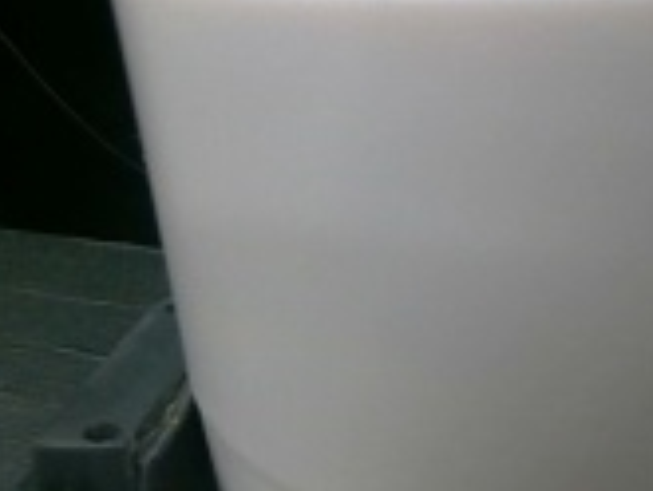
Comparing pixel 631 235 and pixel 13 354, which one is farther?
pixel 13 354

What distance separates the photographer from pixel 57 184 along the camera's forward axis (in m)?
1.428

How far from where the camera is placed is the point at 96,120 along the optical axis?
1401 millimetres

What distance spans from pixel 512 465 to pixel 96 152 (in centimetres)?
142.7

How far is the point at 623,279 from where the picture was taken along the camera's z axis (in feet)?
0.157

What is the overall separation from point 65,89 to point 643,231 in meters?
1.401

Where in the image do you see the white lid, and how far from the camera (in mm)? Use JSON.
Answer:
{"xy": [591, 231], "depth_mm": 47}

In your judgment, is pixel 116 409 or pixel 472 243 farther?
pixel 116 409

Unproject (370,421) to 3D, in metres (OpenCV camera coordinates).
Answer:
(0.003, 0.012, 0.057)

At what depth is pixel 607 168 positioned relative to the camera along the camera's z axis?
0.045 metres

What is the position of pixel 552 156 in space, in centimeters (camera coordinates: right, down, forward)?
(1.2, -0.5, 4.5)

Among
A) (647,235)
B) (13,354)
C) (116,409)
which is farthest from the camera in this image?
(13,354)

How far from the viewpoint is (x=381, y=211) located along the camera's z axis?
49 millimetres

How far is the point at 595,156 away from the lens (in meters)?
0.045

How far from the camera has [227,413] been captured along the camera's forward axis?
0.067 meters

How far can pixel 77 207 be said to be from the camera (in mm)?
1451

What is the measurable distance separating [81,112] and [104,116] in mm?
35
